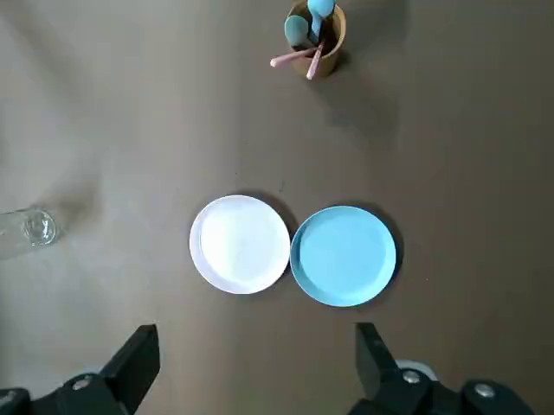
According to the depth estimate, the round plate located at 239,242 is 616 mm from the camera.
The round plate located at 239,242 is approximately 182 mm in width.
